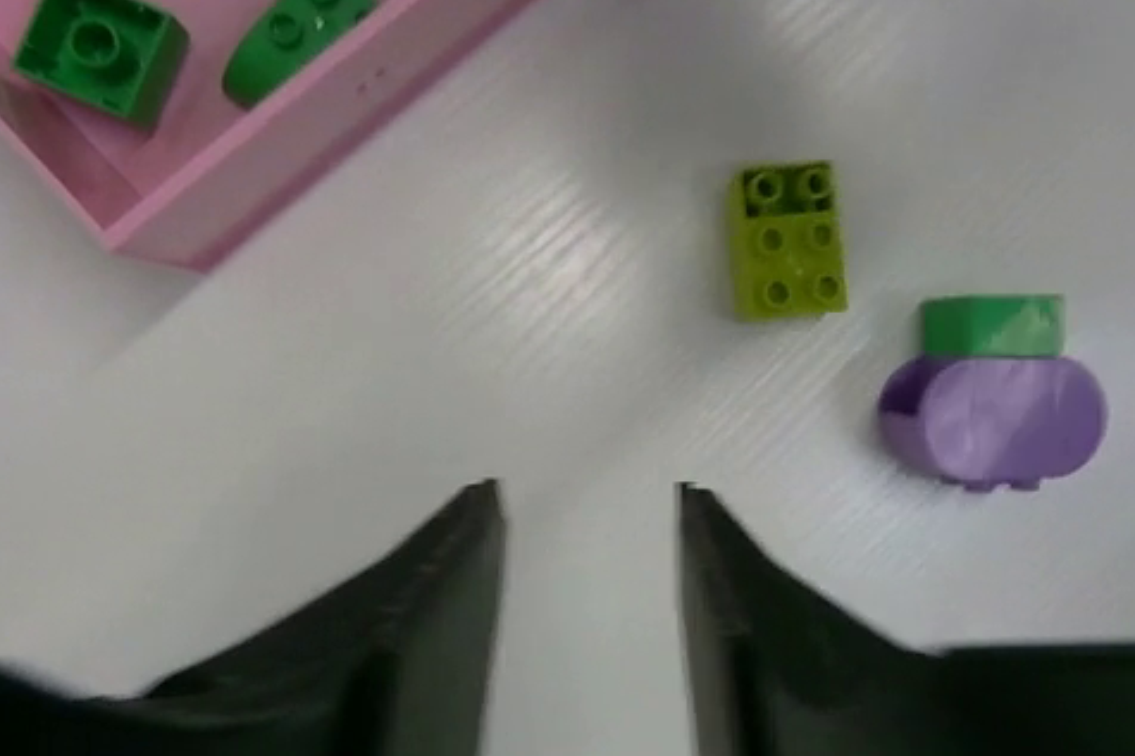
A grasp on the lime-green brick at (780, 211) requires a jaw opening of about 3 cm.
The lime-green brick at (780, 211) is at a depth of 29 cm.
